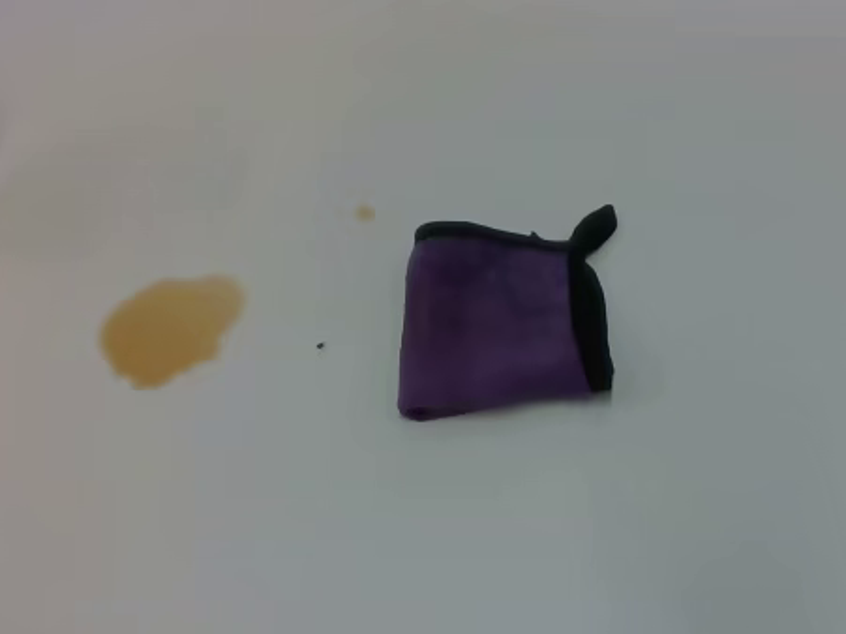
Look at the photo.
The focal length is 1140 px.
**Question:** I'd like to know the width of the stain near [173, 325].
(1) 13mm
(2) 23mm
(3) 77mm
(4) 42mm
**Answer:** 3

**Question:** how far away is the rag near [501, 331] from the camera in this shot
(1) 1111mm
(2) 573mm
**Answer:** 2

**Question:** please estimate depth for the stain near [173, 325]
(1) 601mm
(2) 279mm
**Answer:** 1

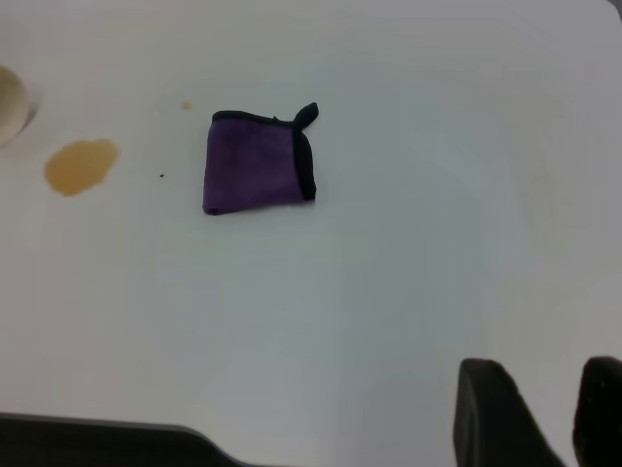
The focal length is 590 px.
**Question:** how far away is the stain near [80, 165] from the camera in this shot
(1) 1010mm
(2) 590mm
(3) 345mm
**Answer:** 2

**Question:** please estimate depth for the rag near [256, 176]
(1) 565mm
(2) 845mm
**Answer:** 1

